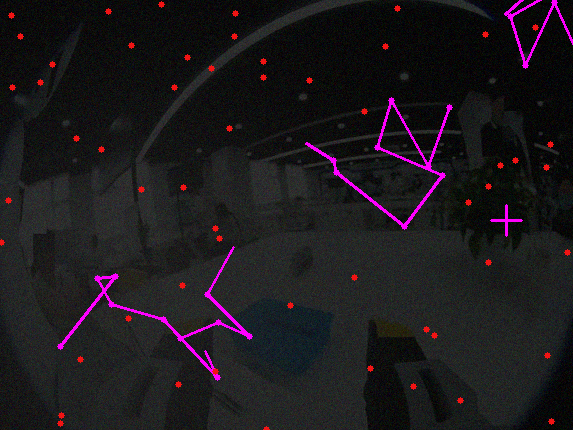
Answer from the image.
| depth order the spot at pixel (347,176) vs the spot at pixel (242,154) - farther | The spot at pixel (347,176) |
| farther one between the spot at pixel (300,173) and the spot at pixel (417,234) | The spot at pixel (300,173) |
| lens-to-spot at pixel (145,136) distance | 8.3 feet |
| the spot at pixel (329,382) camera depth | 0.7 feet |
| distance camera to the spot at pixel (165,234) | 8.7 feet |
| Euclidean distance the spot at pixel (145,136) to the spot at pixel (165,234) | 6.6 feet |
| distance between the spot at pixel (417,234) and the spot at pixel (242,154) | 14.3 feet |
